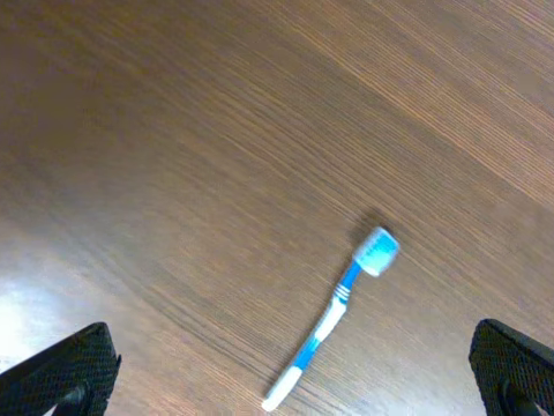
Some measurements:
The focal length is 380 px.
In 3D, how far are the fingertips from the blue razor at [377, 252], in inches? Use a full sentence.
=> Measured at the fingertips, my distance to the blue razor at [377, 252] is 9 in.
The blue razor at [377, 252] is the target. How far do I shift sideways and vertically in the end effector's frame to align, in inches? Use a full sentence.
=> The in-plane displacement from the gripper axis to the blue razor at [377, 252] amounts to 3 in right and 4 in down.
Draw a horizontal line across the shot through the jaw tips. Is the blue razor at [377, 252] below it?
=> No.
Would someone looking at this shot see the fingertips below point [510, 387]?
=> No.
